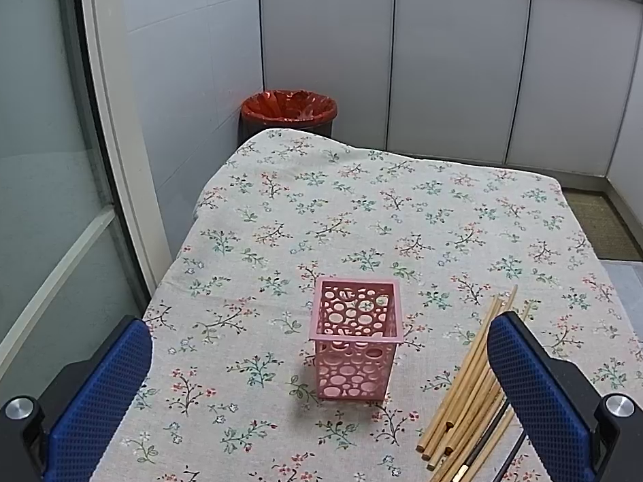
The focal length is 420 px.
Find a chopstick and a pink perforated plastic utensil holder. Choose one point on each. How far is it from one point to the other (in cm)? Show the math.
Chopstick: pixel (515, 451), depth ≈ 31.4 cm
Pink perforated plastic utensil holder: pixel (363, 359), depth ≈ 34.3 cm
Offset across the image ≈ 17.8 cm
Depth offset = 34.3 − 31.4 = 2.9 cm
Total distance = √(offset across the image² + depth offset²) = √(17.8² + 2.9²) = 18.0 cm
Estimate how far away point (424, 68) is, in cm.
118.3
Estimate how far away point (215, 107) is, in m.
0.972
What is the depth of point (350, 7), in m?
1.127
